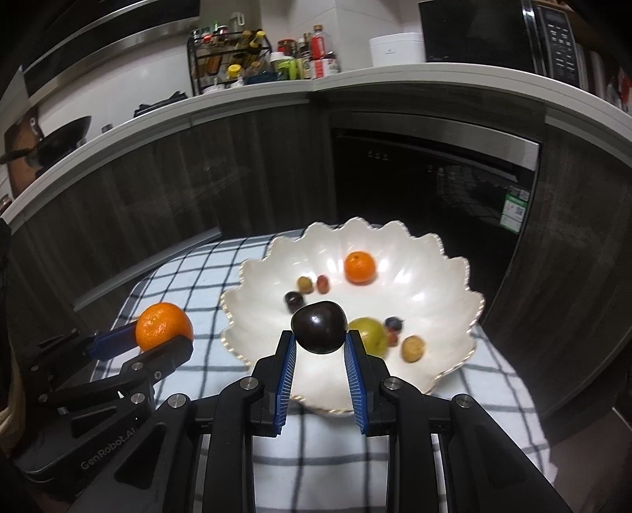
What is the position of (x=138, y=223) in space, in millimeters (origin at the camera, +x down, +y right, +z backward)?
(-130, -494, -524)

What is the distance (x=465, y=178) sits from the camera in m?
0.390

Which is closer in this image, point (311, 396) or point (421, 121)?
point (311, 396)

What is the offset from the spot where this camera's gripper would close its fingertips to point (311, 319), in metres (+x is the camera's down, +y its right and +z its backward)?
(-0.014, -0.005, 0.015)

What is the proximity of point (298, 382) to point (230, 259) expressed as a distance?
0.292m

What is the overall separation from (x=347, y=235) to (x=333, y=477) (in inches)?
12.44

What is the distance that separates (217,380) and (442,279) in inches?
11.62

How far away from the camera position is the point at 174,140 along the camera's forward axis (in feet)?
1.564

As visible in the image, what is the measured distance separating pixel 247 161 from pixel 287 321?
0.524 meters

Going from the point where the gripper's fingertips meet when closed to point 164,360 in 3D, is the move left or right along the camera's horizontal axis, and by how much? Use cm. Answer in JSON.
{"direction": "left", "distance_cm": 8.8}

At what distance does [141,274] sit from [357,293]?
63.5 cm

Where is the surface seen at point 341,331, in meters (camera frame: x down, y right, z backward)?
(0.029, 0.011, -0.115)

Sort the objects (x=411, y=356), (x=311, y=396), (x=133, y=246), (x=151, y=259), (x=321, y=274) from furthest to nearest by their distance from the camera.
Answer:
(x=151, y=259) → (x=133, y=246) → (x=321, y=274) → (x=411, y=356) → (x=311, y=396)

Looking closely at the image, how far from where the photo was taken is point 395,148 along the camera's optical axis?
0.506 meters

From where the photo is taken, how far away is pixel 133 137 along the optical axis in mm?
402

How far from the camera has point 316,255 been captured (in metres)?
0.363

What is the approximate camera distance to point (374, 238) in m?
0.355

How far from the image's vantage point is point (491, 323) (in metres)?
0.461

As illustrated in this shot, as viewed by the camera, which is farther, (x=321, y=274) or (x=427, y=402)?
(x=321, y=274)

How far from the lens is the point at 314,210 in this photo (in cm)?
84.5

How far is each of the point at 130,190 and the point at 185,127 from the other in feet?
0.712

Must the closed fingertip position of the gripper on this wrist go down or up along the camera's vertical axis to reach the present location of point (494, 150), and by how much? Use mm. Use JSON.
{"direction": "up", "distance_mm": 249}

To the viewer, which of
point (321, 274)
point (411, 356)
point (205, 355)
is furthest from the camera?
point (321, 274)

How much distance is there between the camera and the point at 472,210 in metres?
0.409

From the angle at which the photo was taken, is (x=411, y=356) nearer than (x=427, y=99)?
Yes

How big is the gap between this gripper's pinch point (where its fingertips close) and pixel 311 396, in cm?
10.4

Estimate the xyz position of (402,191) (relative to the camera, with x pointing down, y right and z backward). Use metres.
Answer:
(-0.198, 0.206, -0.556)
